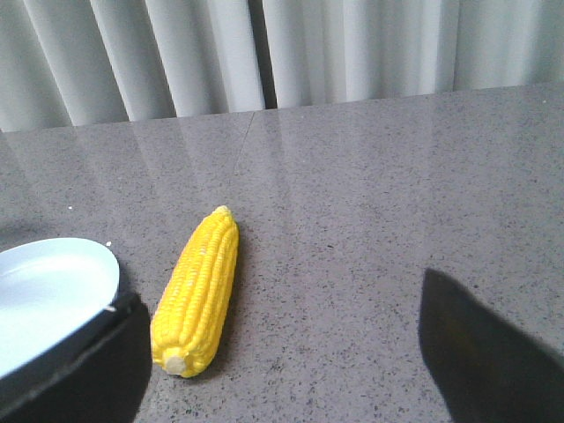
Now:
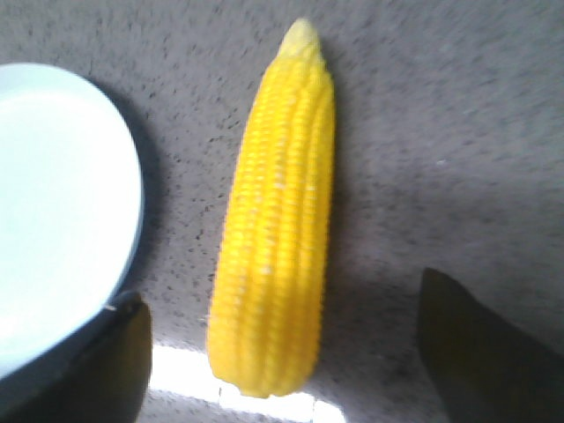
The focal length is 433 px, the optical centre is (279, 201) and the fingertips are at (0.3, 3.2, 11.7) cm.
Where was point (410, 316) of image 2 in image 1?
[281, 337]
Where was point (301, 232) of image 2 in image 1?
[212, 273]
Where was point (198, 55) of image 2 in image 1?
[164, 234]
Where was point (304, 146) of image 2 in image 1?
[218, 241]
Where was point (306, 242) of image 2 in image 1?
[214, 278]
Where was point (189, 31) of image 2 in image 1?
[160, 225]
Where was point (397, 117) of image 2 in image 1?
[275, 249]
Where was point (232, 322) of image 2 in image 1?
[168, 307]
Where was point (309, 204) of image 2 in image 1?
[218, 263]
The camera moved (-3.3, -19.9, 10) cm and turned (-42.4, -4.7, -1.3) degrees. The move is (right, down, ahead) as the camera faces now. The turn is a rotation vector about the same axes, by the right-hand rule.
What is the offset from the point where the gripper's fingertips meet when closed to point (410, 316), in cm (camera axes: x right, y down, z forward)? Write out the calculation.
Same point in image 1: (281, 337)
Lens distortion: small
With the camera's turn undone = (281, 337) rotated by (42.4, 4.7, 1.3) degrees = (320, 0)
Disparity in y = 0 − 316 = -316 px
Pixels from centre = 0 − 201 = -201 px
Depth = (focal length × move down − pixels from centre × move ahead) ÷ disparity = (433 × (-19.9) − (-201) × 10) ÷ (-316) = (-8616.7 − (-2010)) ÷ (-316) = -6606.7 ÷ (-316) = 20.9 cm
Right of the camera = (x − centre x) × depth ÷ focal length = (410 − 279) × 20.9 ÷ 433 = 6.3 cm
Down from the camera = (y − centre y) × depth ÷ focal length = (316 − 201) × 20.9 ÷ 433 = 5.6 cm
From the fingertips = (right, down, depth) − fingertips = (6.3, 5.6, 20.9) − (0.3, 3.2, 11.7) = (6.0, 2.4, 9.2) cm
Would closing now pinch that exact spot? no
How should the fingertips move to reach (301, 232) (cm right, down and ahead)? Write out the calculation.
Same point in image 1: (212, 273)
Lens distortion: small
With the camera's turn undone = (212, 273) rotated by (42.4, 4.7, 1.3) degrees = (244, -80)
Disparity in y = -80 − 232 = -312 px
Pixels from centre = -80 − 201 = -281 px
Depth = (focal length × move down − pixels from centre × move ahead) ÷ disparity = (433 × (-19.9) − (-281) × 10) ÷ (-312) = (-8616.7 − (-2810)) ÷ (-312) = -5806.7 ÷ (-312) = 18.6 cm
Right of the camera = (x − centre x) × depth ÷ focal length = (301 − 279) × 18.6 ÷ 433 = 0.9 cm
Down from the camera = (y − centre y) × depth ÷ focal length = (232 − 201) × 18.6 ÷ 433 = 1.3 cm
From the fingertips = (right, down, depth) − fingertips = (0.9, 1.3, 18.6) − (0.3, 3.2, 11.7) = (0.6, -1.9, 6.9) cm
Would closing now pinch that exact spot? no
